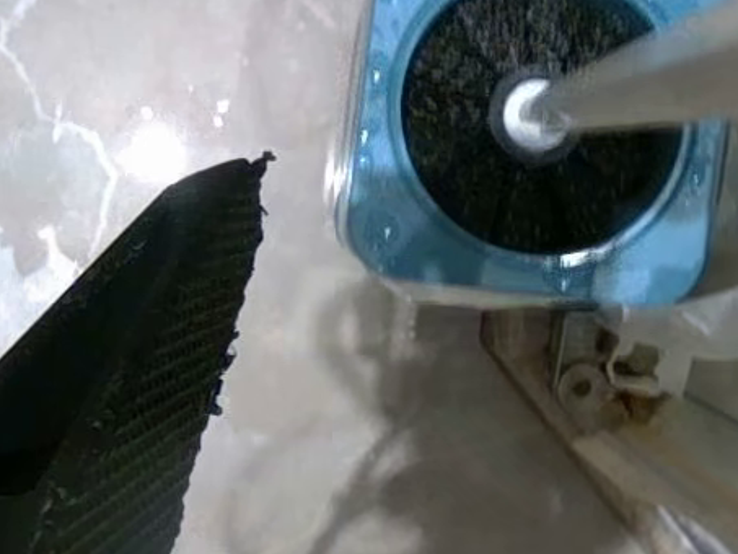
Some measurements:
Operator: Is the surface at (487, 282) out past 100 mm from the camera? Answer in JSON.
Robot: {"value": true}
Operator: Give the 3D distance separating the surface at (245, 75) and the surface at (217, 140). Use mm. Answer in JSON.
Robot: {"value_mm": 29}
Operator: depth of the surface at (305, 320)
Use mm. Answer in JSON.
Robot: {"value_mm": 463}
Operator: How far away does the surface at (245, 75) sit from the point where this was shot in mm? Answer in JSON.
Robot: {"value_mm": 451}
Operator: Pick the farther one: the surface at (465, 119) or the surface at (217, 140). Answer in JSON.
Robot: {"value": "surface at (217, 140)"}
